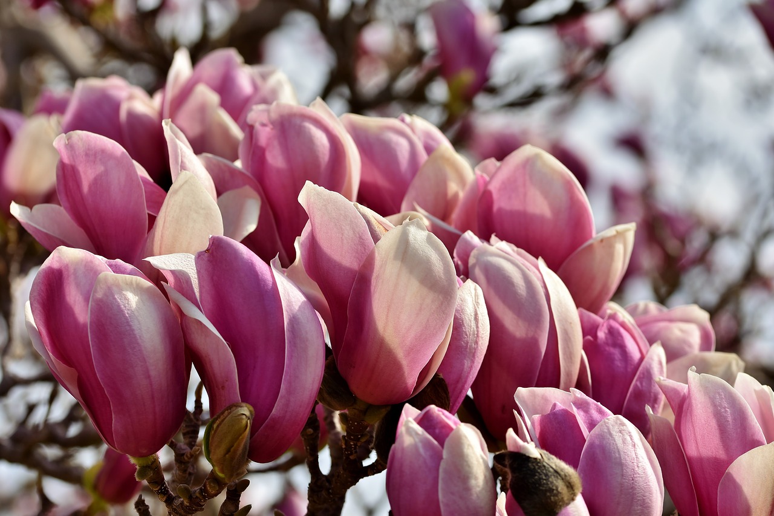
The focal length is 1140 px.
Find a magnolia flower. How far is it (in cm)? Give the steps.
Position in the image: (379, 295)
Edges: (339, 195), (418, 391)
Size in pixels = √((418 - 339)² + (391 - 195)²) = 211 px
True size ≈ 7.8 cm
Depth = focal length × true size / size in pixels = 1140 × 7.8 / 211 = 42.1 cm
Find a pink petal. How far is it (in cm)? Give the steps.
Position in the image: (293, 374)
Edges: (276, 458), (300, 290)
Size in pixels = √((300 - 276)² + (458 - 290)²) = 170 px
True size ≈ 6.0 cm
Depth = focal length × true size / size in pixels = 1140 × 6.0 / 170 = 40.2 cm
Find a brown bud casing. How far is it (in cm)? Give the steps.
Position in the image: (229, 441)
Edges: (222, 481), (235, 403)
Size in pixels = √((235 - 222)² + (481 - 403)²) = 79 px
True size ≈ 2.8 cm
Depth = focal length × true size / size in pixels = 1140 × 2.8 / 79 = 40.4 cm
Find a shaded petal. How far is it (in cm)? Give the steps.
Position in the image: (245, 319)
Edges: (221, 236), (293, 438)
Size in pixels = √((293 - 221)² + (438 - 236)²) = 214 px
True size ≈ 7.6 cm
Depth = focal length × true size / size in pixels = 1140 × 7.6 / 214 = 40.5 cm
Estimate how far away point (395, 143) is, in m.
0.542
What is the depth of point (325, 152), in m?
0.499
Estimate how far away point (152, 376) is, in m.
0.403
